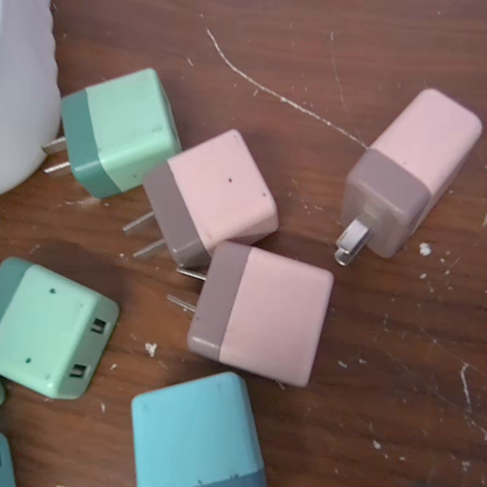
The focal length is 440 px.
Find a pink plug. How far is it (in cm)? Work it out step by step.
Position in the image: (402, 174)
Edges: (363, 155), (432, 207)
Apparent size = sqrt((432 - 363)**2 + (207 - 155)**2) = 86 px
Real size ~ 3.1 cm
Distance from the camera = focal length * real size / apparent size = 440 * 3.1 / 86 = 15.9 cm
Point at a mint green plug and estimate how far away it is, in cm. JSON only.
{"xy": [39, 331], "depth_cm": 17.8}
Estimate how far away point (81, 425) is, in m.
0.192
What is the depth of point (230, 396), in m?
0.159
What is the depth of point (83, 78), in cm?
25.8
